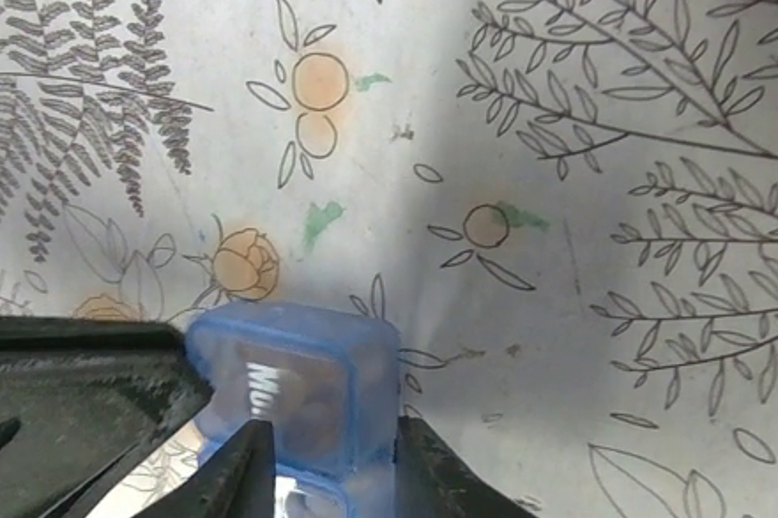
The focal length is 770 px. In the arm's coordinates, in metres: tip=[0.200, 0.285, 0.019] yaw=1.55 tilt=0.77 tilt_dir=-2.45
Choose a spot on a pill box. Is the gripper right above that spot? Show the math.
Pill box: at (297, 361)
Spot straight below the gripper: (335, 436)
Gap right in the picture ≈ -0.002 m
Gap up in the picture ≈ 0.018 m
Picture right, in the arm's axes = (cos(yaw), sin(yaw)) = (cos(1.55), sin(1.55)) = (0.021, 1.000)
Picture up, in the arm's axes = (-sin(yaw), cos(yaw)) = (-1.000, 0.021)
Move = gap right * picture right + gap up * picture up = -0.002 * (0.021, 1.000) + 0.018 * (-1.000, 0.021) = (-0.018, -0.002) m
Goal = tip + move = (0.200, 0.285) + (-0.018, -0.002) = (0.182, 0.283) m
Distance to move = sqrt((-0.018)^2 + (-0.002)^2) = 0.018 m
Lined up (within 0.02 m)? 0.018 < 0.02, so yes
